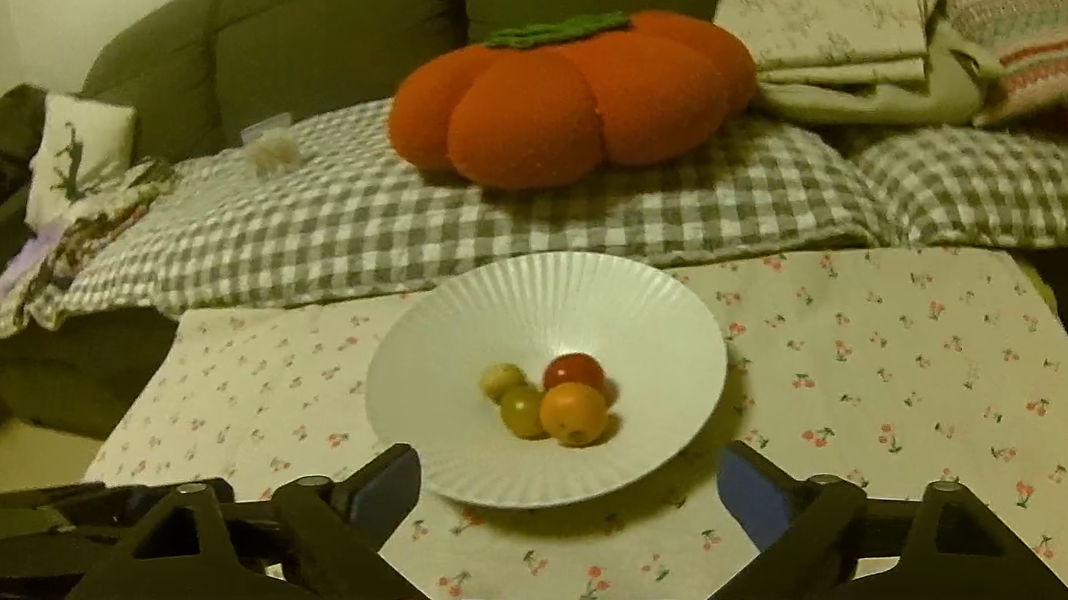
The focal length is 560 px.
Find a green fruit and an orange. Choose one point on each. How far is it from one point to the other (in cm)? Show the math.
Green fruit: at (521, 402), depth ≈ 30.7 cm
Orange: at (570, 409), depth ≈ 28.3 cm
Difference in the image plane ≈ 2.7 cm
Depth difference = 30.7 - 28.3 = 2.4 cm
Total distance = √(difference in the image plane² + depth difference²) = √(2.7² + 2.4²) = 3.6 cm
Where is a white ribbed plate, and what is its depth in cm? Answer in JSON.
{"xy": [525, 311], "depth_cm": 38.3}
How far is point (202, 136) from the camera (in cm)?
96.6
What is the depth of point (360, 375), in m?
0.39
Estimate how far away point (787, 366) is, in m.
0.33
